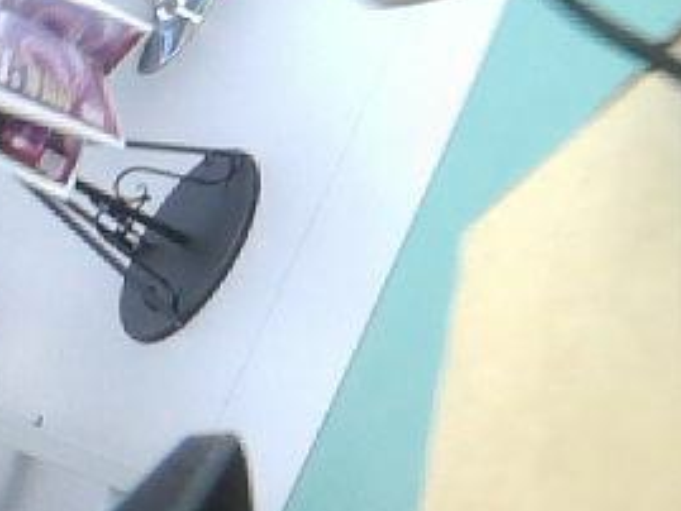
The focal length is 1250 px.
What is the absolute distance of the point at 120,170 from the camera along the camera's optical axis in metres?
3.711

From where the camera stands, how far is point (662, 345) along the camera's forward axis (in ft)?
0.765

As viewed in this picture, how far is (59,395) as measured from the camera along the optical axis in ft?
11.288

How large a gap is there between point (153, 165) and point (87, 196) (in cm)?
30.5

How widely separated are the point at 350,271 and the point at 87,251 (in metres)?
1.407

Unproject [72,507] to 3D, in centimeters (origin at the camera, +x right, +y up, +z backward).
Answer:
(-62.3, -59.0, -309.0)

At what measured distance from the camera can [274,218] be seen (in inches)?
116.37

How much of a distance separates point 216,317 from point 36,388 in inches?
33.89

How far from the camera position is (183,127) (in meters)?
3.642

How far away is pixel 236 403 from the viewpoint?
2.707 metres

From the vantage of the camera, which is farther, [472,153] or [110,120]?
[110,120]

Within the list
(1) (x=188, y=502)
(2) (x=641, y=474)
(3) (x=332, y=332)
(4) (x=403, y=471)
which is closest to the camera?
(1) (x=188, y=502)

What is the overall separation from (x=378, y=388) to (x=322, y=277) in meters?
2.037

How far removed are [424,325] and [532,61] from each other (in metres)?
0.153

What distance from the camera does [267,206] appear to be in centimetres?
300.5

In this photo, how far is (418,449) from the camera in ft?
1.903

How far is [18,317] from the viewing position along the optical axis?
3957mm

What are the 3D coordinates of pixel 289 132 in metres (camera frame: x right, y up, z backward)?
(-0.124, 0.303, -3.097)

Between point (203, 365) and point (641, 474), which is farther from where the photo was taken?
point (203, 365)

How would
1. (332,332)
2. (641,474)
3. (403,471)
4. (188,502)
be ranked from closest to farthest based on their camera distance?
(188,502) → (641,474) → (403,471) → (332,332)

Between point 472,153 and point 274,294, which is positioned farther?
point 274,294

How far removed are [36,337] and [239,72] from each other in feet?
3.224

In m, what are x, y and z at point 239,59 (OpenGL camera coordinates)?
(-0.283, 0.554, -3.550)
